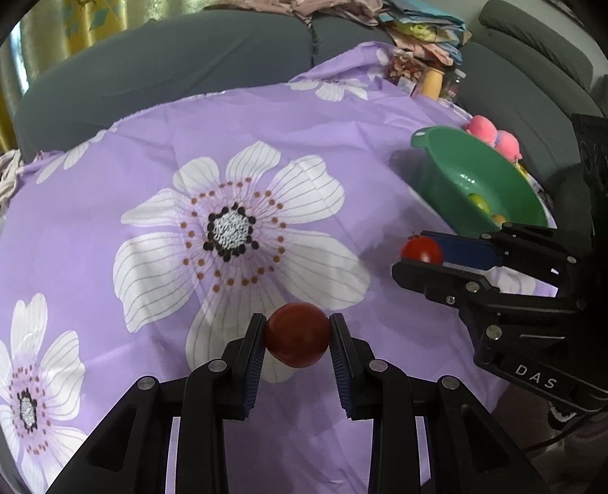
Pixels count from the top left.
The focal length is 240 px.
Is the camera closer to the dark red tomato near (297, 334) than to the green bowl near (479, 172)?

yep

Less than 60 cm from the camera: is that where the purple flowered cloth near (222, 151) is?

yep

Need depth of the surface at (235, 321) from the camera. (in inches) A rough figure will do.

7 in

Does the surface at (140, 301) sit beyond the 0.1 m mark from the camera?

yep

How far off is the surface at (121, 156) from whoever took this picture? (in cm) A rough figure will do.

26 cm

